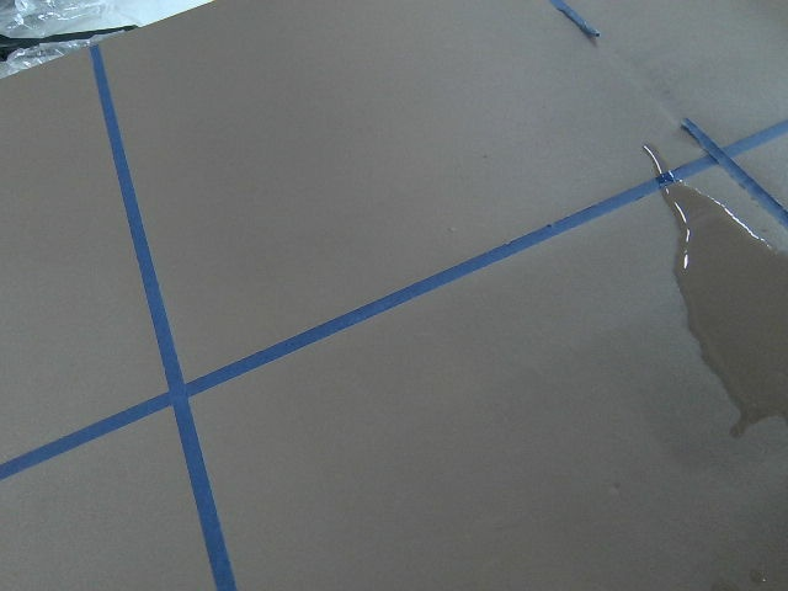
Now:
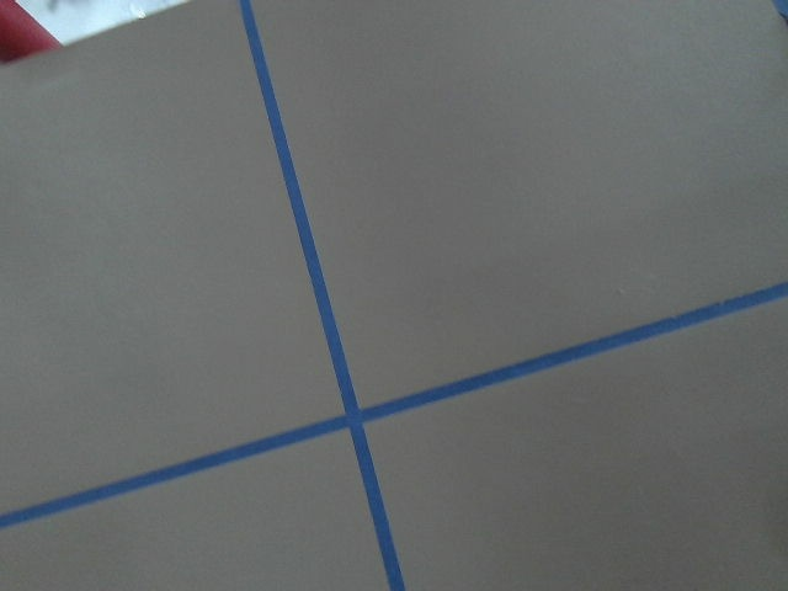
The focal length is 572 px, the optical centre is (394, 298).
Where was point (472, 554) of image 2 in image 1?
[313, 522]
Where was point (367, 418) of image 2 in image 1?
[192, 391]
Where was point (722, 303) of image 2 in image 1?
[551, 224]
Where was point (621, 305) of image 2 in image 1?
[454, 242]
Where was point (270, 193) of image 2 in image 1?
[105, 201]
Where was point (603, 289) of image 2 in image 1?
[435, 231]
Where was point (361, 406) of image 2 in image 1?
[186, 381]
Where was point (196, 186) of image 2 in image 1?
[33, 206]
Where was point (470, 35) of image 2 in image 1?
[298, 59]
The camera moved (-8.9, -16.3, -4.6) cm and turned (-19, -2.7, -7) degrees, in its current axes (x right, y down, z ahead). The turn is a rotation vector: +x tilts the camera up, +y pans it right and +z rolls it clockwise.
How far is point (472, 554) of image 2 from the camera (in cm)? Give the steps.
Match in image 1: (313, 522)
Lens distortion: small
Without the rotation = (313, 522) rotated by (19, 2.7, 7) degrees = (331, 313)
Disparity in y = 313 - 554 = -241 px
Pixels from centre = 313 - 298 = 15 px
Depth = (focal length × move down - pixels from centre × move ahead) / disparity = (572 × (-16.3) - 15 × (-4.6)) / (-241) = (-9323.6 - (-69)) / (-241) = -9254.6 / (-241) = 38.4 cm
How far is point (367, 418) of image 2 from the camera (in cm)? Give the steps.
Match in image 1: (192, 391)
Lens distortion: small
Without the rotation = (192, 391) rotated by (19, 2.7, 7) degrees = (222, 176)
Disparity in y = 176 - 418 = -242 px
Pixels from centre = 176 - 298 = -122 px
Depth = (focal length × move down - pixels from centre × move ahead) / disparity = (572 × (-16.3) - (-122) × (-4.6)) / (-242) = (-9323.6 - 561.2) / (-242) = -9884.8 / (-242) = 40.8 cm
